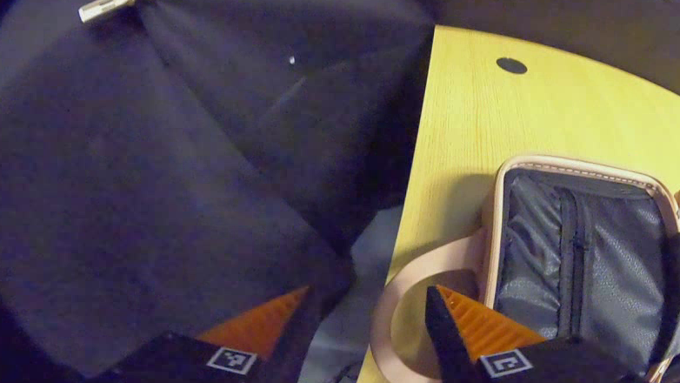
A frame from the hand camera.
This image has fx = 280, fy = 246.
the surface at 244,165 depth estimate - 34.7 centimeters.
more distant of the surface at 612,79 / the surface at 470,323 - The surface at 612,79.
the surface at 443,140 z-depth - 30.2 centimeters.
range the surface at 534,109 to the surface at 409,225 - 25.5 centimeters.
